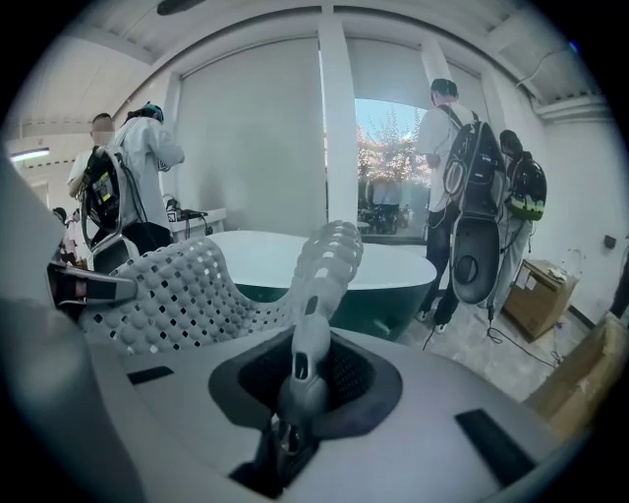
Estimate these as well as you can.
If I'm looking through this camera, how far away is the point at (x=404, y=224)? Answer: 1.29 m.
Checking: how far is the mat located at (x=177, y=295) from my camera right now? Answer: 0.20 m.
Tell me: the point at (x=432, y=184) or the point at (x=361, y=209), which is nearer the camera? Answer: The point at (x=432, y=184).
